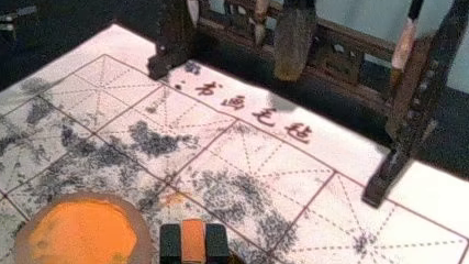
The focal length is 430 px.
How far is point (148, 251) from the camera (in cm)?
30.6
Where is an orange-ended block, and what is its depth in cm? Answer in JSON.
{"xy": [192, 227], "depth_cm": 15.5}
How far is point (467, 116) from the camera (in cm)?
38.9
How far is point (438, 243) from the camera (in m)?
0.299
